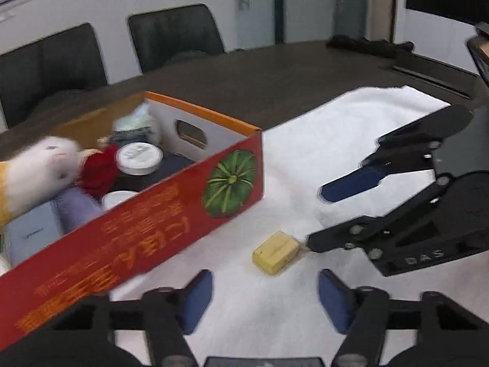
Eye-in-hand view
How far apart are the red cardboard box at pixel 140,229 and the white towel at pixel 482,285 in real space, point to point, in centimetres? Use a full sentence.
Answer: The 3D distance between the red cardboard box at pixel 140,229 and the white towel at pixel 482,285 comes to 25.9 centimetres.
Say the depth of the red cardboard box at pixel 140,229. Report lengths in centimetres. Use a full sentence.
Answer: The depth of the red cardboard box at pixel 140,229 is 18.5 centimetres.
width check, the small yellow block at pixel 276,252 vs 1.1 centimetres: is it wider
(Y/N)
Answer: Y
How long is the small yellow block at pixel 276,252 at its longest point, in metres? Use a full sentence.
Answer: The real-world length of the small yellow block at pixel 276,252 comes to approximately 0.034 metres.
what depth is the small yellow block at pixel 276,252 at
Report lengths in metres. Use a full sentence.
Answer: The z-distance from the camera to the small yellow block at pixel 276,252 is 0.215 metres.
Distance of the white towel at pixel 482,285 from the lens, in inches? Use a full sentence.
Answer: The white towel at pixel 482,285 is at a depth of 7.3 inches.
